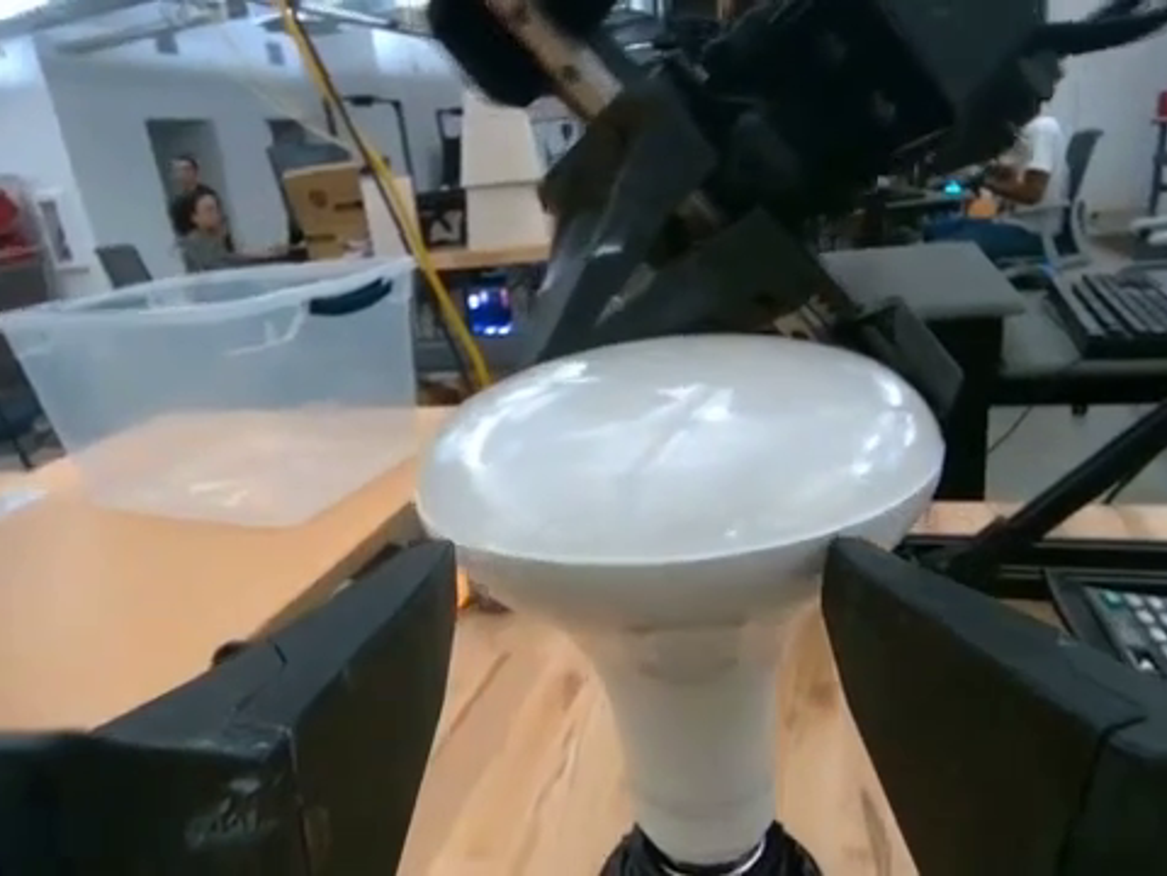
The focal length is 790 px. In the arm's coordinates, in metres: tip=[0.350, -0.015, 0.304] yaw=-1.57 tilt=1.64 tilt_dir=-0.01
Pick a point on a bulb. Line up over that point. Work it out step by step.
Bulb: at (650, 475)
Where the gripper would land: (645, 582)
Error right in the image ≈ 0.004 m
Error up in the image ≈ 0.018 m
Image right, in the arm's axes = (cos(yaw), sin(yaw)) = (cos(-1.57), sin(-1.57)) = (0.001, -1.000)
Image up, in the arm's axes = (-sin(yaw), cos(yaw)) = (1.000, 0.001)
Move = error right × image right + error up × image up = 0.004 × (0.001, -1.000) + 0.018 × (1.000, 0.001) = (0.018, -0.004) m
Goal = tip + move = (0.350, -0.015) + (0.018, -0.004) = (0.368, -0.019) m
Length of the move = √(0.018² + (-0.004)²) = 0.018 m
Lined up before the move (within 0.02 m)? 0.018 < 0.02, so yes
